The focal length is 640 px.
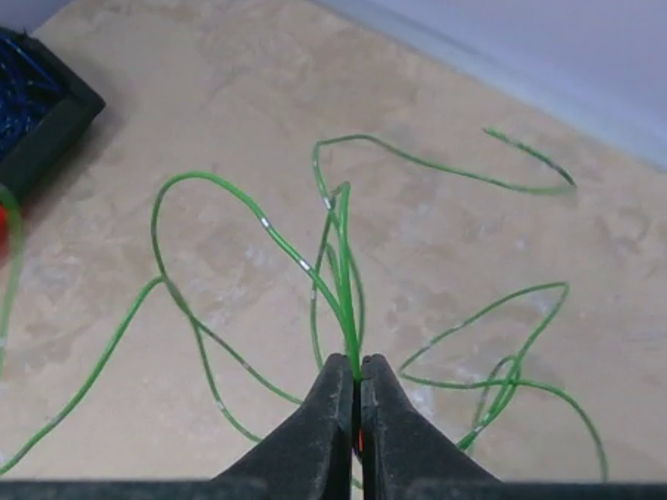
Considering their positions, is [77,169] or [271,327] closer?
[271,327]

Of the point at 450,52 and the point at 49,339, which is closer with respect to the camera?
the point at 49,339

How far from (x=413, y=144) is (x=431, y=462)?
1.467 ft

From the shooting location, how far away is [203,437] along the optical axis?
42.2 centimetres

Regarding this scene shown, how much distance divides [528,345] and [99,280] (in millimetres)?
322

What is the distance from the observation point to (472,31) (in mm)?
553

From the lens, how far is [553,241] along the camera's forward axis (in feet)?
1.469

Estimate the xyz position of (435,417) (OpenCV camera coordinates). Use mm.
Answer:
(65, 107, 400)

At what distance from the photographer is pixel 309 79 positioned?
567 millimetres

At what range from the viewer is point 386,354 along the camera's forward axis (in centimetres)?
42.8

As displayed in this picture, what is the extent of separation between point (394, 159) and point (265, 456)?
43.7cm

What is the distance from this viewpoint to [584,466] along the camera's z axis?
36.9 centimetres

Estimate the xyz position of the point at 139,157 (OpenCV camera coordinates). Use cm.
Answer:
(-16.2, -7.7, 55.6)

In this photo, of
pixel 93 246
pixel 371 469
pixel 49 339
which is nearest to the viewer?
pixel 371 469

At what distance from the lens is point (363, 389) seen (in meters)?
0.117

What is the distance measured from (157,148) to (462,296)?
28.9 cm

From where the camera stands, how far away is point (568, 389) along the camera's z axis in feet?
1.291

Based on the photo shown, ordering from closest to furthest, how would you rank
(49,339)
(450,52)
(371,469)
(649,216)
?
(371,469), (649,216), (49,339), (450,52)

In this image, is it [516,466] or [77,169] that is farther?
[77,169]

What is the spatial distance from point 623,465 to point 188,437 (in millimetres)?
276

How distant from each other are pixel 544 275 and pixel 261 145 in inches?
9.87

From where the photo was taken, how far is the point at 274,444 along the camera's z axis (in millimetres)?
90

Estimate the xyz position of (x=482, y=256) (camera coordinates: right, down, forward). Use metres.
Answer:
(0.106, 0.005, 0.452)
